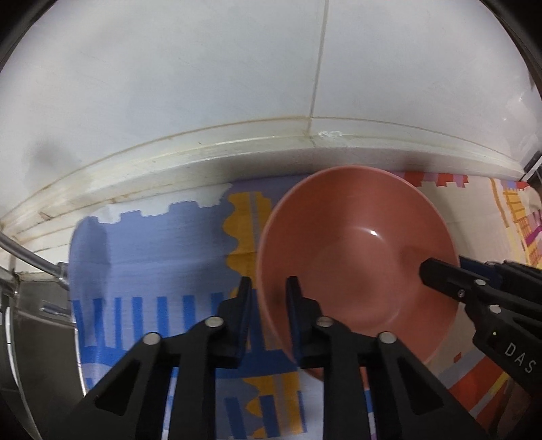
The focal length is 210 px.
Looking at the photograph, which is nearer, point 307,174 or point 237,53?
point 237,53

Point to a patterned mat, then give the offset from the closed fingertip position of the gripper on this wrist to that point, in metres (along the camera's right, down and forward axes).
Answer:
(156, 244), offset (-0.088, -0.024, 0.017)

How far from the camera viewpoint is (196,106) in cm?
11.5

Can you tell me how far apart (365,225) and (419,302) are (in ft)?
0.238

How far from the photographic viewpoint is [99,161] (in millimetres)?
126

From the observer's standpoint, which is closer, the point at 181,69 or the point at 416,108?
the point at 181,69

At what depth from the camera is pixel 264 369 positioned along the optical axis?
11.6 centimetres

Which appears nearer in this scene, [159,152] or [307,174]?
[159,152]

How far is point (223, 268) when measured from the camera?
0.478 ft

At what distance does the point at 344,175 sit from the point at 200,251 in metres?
0.114

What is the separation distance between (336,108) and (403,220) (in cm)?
9.7

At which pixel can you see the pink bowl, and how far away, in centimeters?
(356, 257), 14.3 centimeters

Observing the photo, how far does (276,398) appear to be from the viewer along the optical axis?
10.6 centimetres

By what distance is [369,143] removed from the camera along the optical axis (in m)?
0.156

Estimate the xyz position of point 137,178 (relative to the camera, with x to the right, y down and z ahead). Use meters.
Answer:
(-0.107, -0.042, 0.142)

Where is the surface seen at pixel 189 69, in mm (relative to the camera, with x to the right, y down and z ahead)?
(-47, -95, 89)

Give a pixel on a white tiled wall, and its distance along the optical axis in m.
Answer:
(203, 85), 0.102 m

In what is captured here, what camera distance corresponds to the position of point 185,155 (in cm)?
14.2

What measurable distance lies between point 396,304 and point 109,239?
0.796 feet

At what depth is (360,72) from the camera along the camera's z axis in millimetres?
102
